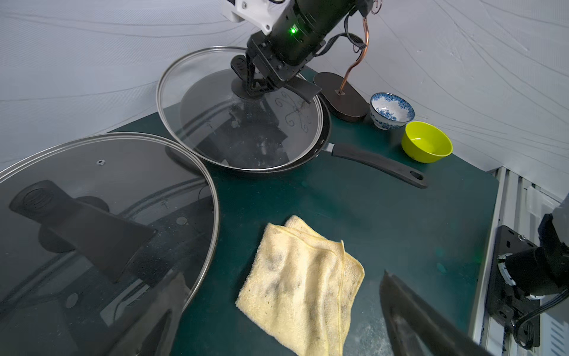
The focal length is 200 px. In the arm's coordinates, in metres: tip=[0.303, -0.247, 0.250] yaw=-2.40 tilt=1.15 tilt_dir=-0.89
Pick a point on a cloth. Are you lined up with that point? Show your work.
Cloth: at (297, 294)
Where the gripper would land, going straight down: (261, 323)
Error right in the picture ≈ 0.050 m
Error up in the picture ≈ 0.033 m
Picture right, in the arm's axes = (cos(yaw), sin(yaw)) = (cos(-2.40), sin(-2.40)) = (-0.737, -0.675)
Picture up, in the arm's axes = (-sin(yaw), cos(yaw)) = (0.675, -0.737)
Move = error right × picture right + error up × picture up = 0.050 × (-0.737, -0.675) + 0.033 × (0.675, -0.737) = (-0.015, -0.058) m
Target = tip + move = (0.303, -0.247) + (-0.015, -0.058) = (0.288, -0.305) m
Length of the move = √((-0.015)² + (-0.058)²) = 0.060 m
Lined up (within 0.02 m)? 0.060 ≥ 0.02, so no
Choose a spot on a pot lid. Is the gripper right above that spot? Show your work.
Pot lid: at (109, 217)
Where the gripper would land, going straight down: (261, 323)
Error right in the picture ≈ -0.152 m
Error up in the picture ≈ 0.066 m
Picture right, in the arm's axes = (cos(yaw), sin(yaw)) = (cos(-2.40), sin(-2.40)) = (-0.737, -0.675)
Picture up, in the arm's axes = (-sin(yaw), cos(yaw)) = (0.675, -0.737)
Move = error right × picture right + error up × picture up = -0.152 × (-0.737, -0.675) + 0.066 × (0.675, -0.737) = (0.157, 0.054) m
Target = tip + move = (0.303, -0.247) + (0.157, 0.054) = (0.460, -0.193) m
Length of the move = √(0.157² + 0.054²) = 0.166 m
Lined up (within 0.02 m)? 0.166 ≥ 0.02, so no
